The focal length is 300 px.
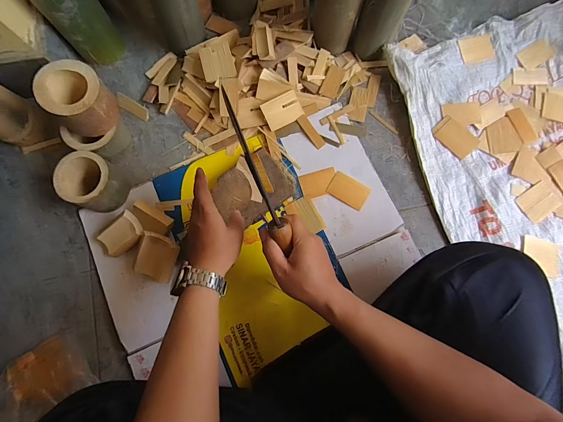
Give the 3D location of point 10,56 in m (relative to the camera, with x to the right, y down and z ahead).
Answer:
(-0.467, -0.267, 0.519)

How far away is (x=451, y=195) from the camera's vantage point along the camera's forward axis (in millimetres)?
569

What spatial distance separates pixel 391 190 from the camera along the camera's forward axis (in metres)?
0.574

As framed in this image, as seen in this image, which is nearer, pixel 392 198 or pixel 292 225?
pixel 292 225

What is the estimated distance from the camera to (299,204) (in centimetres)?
56.4

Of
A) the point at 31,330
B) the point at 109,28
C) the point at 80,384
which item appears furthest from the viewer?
the point at 109,28

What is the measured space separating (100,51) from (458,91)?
71.7 centimetres

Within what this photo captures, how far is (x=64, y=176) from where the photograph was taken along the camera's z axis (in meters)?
0.504

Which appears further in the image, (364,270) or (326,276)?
(364,270)

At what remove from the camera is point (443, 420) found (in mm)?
318

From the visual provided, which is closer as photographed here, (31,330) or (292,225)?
(292,225)

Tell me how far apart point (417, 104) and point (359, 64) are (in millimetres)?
142

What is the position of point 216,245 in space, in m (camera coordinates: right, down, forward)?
(-0.088, 0.048, 0.412)

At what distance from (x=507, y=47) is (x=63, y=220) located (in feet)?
3.116

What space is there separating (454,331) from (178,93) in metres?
0.614

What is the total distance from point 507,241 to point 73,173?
0.775 m

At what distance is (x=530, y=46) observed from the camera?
0.630 meters

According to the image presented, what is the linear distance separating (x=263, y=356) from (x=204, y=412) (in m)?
0.217

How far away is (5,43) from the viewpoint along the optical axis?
0.491 meters

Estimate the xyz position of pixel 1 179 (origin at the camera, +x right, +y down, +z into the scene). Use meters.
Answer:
(-0.536, -0.061, 0.577)

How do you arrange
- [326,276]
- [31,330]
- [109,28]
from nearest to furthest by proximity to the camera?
[326,276]
[31,330]
[109,28]

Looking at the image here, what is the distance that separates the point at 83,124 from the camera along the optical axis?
0.473 meters

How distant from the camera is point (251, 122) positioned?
0.586 meters
